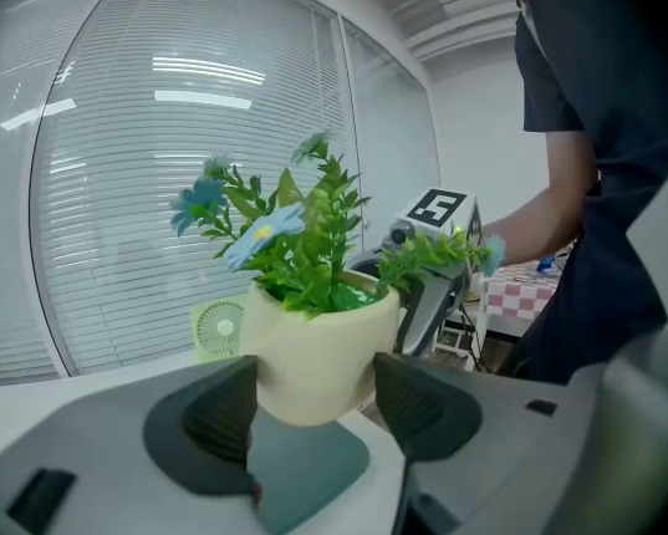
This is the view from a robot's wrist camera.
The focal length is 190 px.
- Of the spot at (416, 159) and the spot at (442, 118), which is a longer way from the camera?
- The spot at (442, 118), by depth.
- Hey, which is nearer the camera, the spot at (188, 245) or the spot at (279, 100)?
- The spot at (188, 245) is closer.
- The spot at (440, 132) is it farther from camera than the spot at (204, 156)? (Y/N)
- Y
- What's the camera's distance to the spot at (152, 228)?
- 28.9 centimeters, roughly.
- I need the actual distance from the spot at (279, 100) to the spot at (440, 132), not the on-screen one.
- 133.0 centimeters
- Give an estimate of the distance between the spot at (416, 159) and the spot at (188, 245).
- Around 117.0 centimeters, point to point.
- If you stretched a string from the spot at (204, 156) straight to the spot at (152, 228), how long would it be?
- approx 20.2 centimeters
